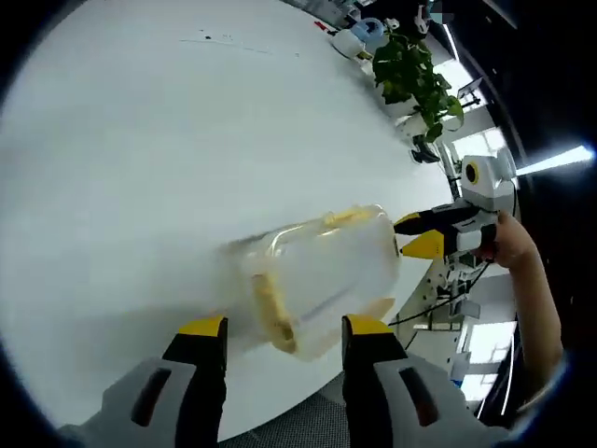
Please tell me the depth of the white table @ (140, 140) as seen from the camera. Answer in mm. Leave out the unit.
135
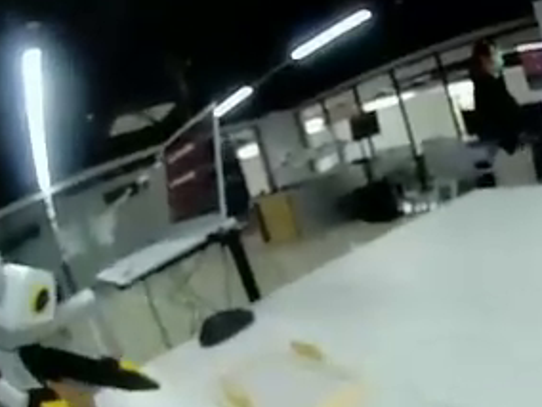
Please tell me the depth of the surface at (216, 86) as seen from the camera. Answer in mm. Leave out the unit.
5199
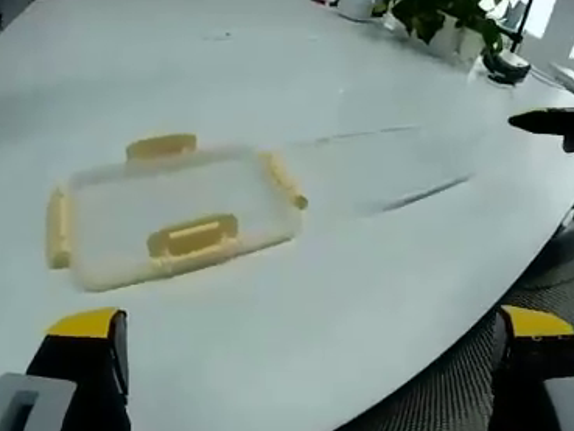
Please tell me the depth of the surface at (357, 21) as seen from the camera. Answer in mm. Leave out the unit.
844
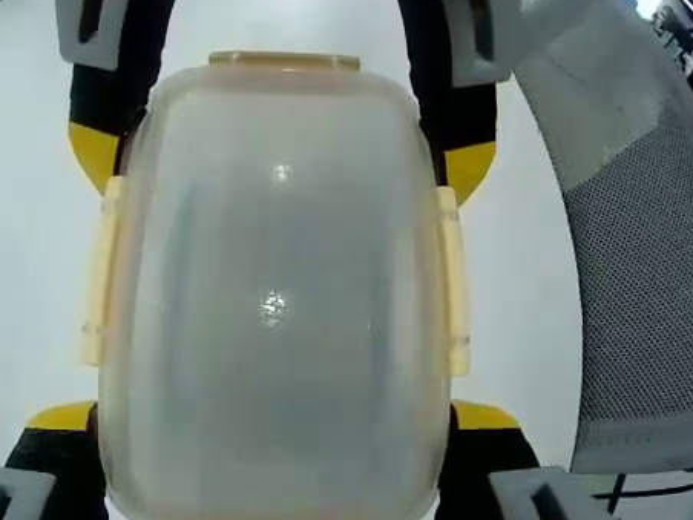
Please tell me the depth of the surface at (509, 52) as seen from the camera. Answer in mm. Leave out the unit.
71
